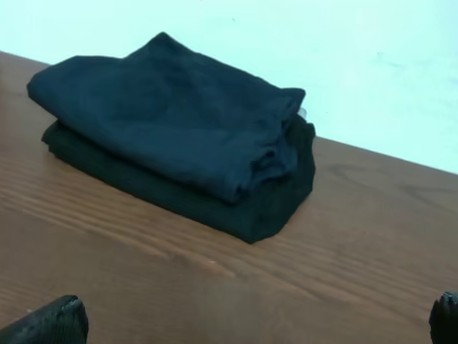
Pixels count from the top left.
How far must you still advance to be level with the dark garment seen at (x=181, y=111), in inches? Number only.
14.3
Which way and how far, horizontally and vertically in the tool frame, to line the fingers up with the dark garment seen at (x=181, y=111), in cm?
9.5 left, 4.4 down
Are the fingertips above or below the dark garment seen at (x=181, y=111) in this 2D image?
below
